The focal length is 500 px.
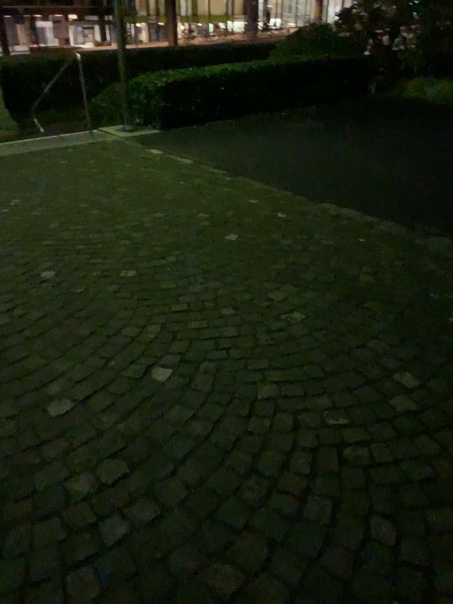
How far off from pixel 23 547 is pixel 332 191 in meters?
3.59

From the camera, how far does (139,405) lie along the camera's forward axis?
1.94 metres

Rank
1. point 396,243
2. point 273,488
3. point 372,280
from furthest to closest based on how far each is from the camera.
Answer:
point 396,243 → point 372,280 → point 273,488

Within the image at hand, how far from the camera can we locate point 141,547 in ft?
4.65

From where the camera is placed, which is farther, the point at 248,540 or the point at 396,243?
the point at 396,243

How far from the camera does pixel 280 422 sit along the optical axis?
1.84m

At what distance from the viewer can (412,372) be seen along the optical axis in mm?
2062

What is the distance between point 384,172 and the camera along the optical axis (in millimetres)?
4723

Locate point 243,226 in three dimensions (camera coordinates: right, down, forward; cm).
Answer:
(12, -49, 358)

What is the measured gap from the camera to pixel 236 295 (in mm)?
2695

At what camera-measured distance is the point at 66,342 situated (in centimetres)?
234

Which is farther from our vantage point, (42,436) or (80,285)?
(80,285)

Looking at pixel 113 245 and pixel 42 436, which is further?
pixel 113 245

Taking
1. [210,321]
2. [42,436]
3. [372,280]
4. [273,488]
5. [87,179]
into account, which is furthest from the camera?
[87,179]

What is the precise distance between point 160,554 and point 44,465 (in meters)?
0.53

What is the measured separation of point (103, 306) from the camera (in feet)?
8.59

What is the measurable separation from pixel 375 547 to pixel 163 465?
70cm

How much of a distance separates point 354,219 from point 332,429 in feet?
7.29

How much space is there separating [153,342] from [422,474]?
1248mm

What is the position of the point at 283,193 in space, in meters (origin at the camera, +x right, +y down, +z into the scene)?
(0.48, -0.86, 4.23)

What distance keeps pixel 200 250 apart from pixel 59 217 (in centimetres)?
131

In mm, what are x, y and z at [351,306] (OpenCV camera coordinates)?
(643, 58, 2566)

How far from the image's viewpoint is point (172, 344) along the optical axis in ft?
7.54
